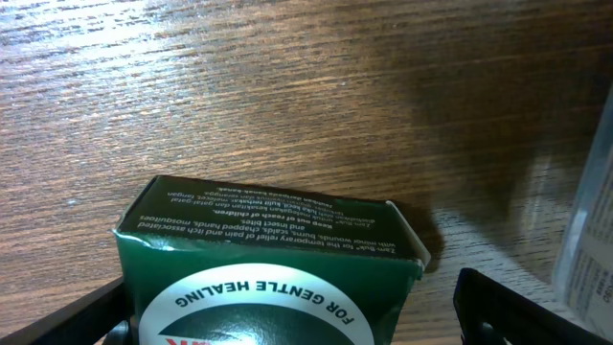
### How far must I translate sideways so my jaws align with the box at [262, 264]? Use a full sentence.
Relative to the jaws, the side-to-side position of the box at [262, 264] is 0.8 cm to the left.

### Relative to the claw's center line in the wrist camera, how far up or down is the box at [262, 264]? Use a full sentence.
In the end effector frame, the vertical misalignment between the approach axis and the box at [262, 264] is 2.6 cm up.

